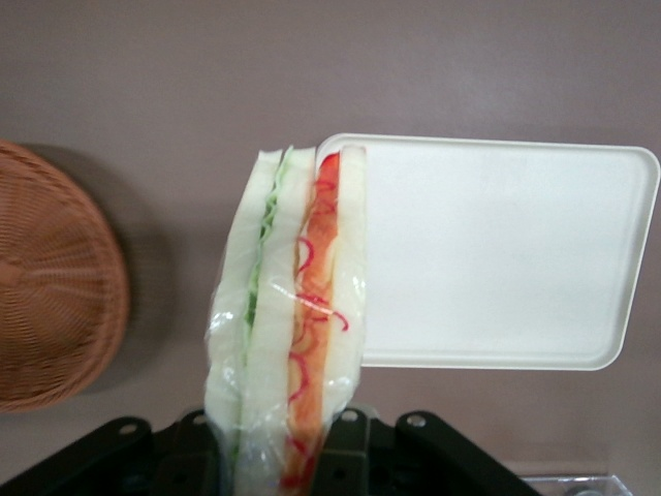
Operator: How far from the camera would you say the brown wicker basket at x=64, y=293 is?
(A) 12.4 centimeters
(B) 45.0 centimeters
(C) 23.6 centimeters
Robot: (B) 45.0 centimeters
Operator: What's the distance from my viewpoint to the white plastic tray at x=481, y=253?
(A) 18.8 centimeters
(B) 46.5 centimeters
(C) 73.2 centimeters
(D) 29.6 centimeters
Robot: (B) 46.5 centimeters
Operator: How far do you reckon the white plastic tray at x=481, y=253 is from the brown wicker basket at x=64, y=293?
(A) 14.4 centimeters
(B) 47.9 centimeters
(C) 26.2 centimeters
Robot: (B) 47.9 centimeters
